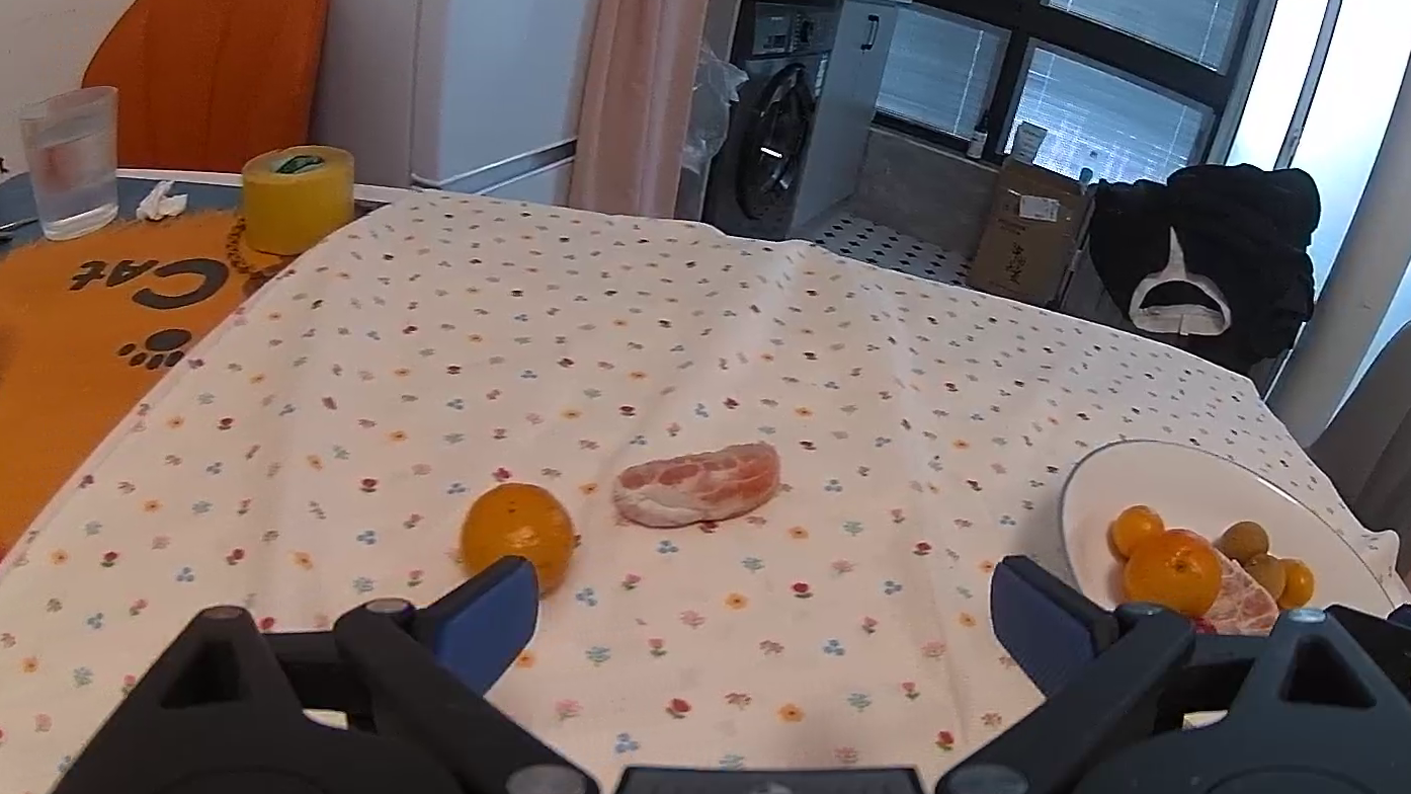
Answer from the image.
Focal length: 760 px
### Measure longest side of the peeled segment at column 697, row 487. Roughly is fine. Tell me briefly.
Maybe 7cm.

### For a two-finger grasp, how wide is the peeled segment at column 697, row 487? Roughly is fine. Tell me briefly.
That'd be about 3cm.

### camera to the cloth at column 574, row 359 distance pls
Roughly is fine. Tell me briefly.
It's about 37cm away.

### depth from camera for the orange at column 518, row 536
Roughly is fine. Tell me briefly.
23cm or so.

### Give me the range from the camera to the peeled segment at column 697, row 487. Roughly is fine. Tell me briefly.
Roughly 28cm from the viewpoint.

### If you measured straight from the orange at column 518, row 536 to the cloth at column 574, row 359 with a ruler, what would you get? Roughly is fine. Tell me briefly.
Roughly 15cm in a straight line.

